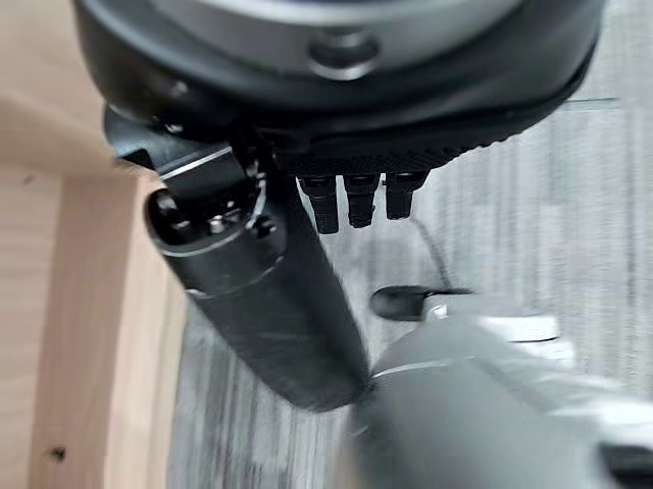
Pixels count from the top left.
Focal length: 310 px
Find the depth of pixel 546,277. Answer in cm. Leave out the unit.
53.0
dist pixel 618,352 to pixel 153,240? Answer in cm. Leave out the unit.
68.4
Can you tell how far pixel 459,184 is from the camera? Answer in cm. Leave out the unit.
57.5
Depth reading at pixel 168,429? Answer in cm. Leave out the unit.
60.3
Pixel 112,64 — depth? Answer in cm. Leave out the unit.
4.4
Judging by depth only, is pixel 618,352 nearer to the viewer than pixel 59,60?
No.
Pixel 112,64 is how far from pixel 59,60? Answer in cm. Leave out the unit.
36.7
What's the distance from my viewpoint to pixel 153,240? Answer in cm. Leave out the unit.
6.4
